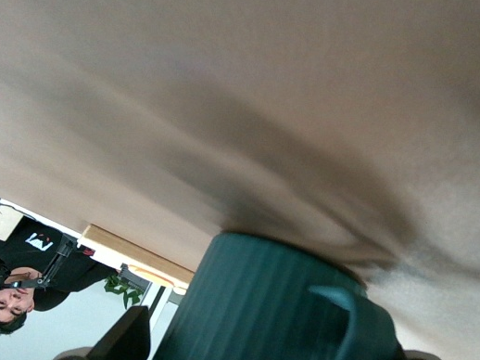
Input: Is the fingertip distance to the cup shorter than 7 cm?
Output: Yes
